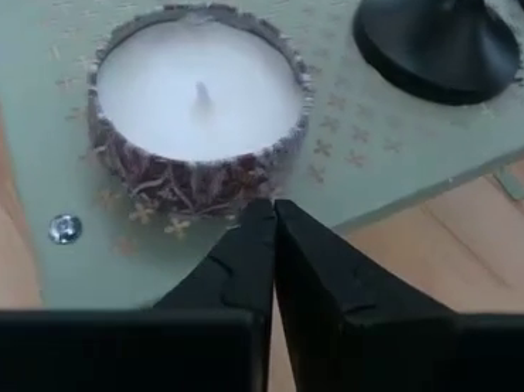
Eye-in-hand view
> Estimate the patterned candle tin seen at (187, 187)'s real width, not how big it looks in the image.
~0.061 m
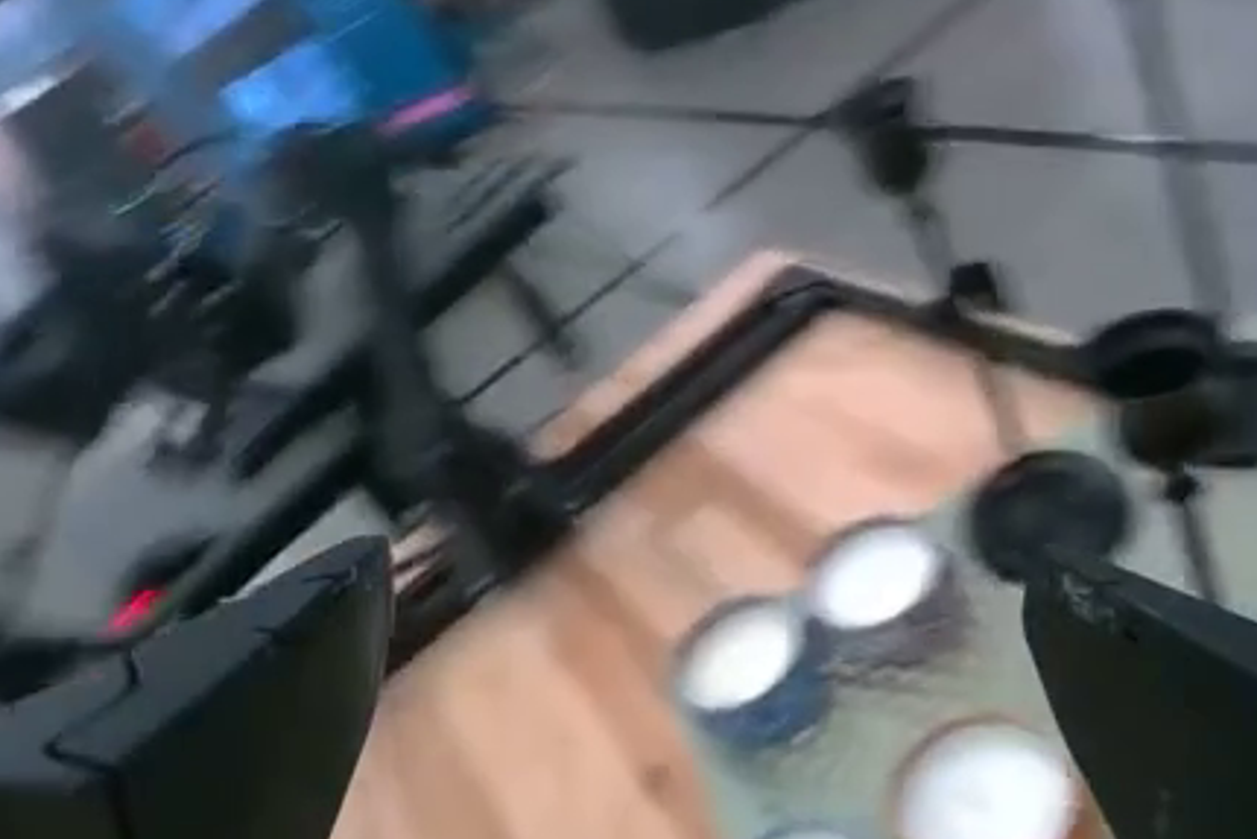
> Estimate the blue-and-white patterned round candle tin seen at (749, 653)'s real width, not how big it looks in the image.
~0.061 m
